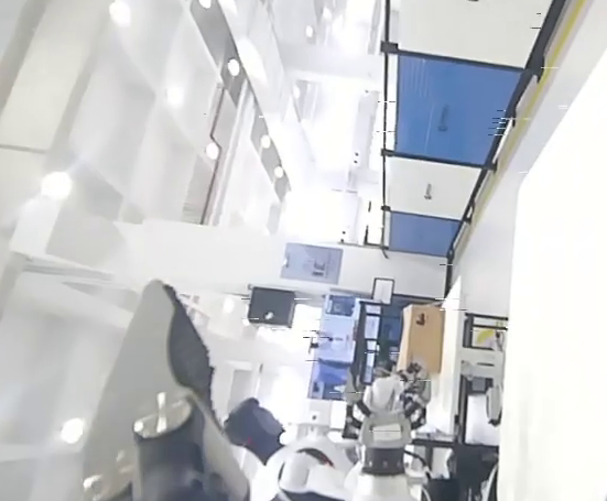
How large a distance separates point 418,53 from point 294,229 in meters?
3.619

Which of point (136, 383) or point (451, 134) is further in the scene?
point (451, 134)

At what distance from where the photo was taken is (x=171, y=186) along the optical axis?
5.884m

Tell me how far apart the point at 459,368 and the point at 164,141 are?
4.673 meters

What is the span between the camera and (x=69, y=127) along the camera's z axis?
4316 mm

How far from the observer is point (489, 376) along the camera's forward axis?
1.845 metres

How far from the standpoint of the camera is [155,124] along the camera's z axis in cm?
562.7

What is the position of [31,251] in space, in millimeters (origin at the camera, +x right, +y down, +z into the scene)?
(-1781, 15, 4110)

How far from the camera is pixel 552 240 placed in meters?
0.653

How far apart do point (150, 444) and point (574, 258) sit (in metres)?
0.594

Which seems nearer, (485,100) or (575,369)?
(575,369)

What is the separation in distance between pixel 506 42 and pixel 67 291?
4.057 m

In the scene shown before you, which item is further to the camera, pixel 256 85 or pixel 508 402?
pixel 256 85

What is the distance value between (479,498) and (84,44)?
426.8 centimetres

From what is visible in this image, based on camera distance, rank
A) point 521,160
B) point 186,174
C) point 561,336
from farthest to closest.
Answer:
point 186,174
point 521,160
point 561,336

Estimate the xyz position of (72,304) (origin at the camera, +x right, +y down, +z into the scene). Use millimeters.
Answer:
(-1846, 470, 4935)

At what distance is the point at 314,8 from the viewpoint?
6157 mm

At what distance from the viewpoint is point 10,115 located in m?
4.214

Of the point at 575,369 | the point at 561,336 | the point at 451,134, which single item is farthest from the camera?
the point at 451,134

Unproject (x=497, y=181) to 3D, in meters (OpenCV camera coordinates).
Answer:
(1.648, -0.583, 3.894)

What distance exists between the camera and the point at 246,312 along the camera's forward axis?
653.1 centimetres

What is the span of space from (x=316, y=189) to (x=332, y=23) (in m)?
1.974

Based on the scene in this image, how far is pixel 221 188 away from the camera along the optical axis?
649.4cm
